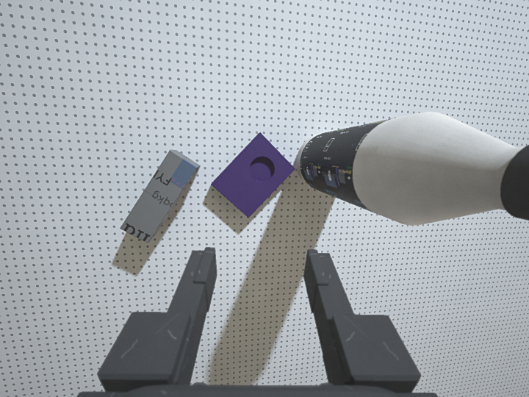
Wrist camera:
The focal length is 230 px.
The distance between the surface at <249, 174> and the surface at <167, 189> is 3.3 in.
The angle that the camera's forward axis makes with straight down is 15°.
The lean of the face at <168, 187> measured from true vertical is 90°.
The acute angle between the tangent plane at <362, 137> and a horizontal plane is 90°.
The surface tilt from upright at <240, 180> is 90°.
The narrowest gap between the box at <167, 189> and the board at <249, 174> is 0.8 in.
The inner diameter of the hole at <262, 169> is 1.1 in.
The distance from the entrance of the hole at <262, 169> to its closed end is 0.2 in.
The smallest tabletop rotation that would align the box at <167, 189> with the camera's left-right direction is 55°.
